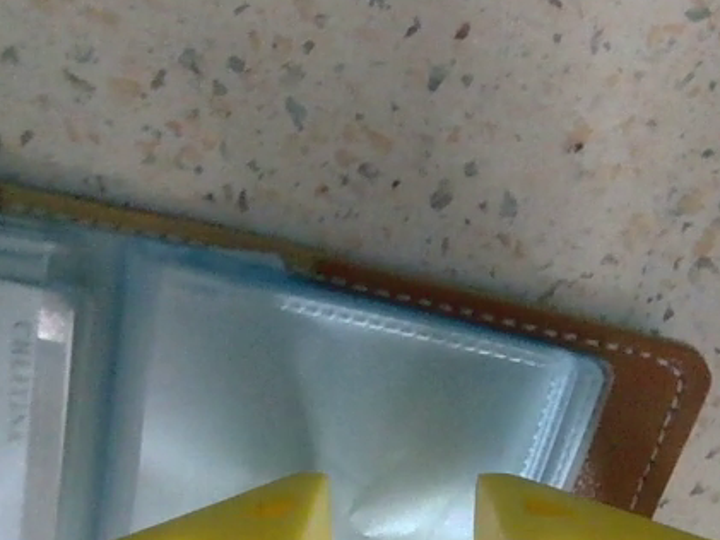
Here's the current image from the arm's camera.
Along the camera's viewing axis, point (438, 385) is 10.0 cm out.
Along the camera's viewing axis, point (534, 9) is 8.7 cm out.
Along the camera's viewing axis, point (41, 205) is 9.5 cm out.
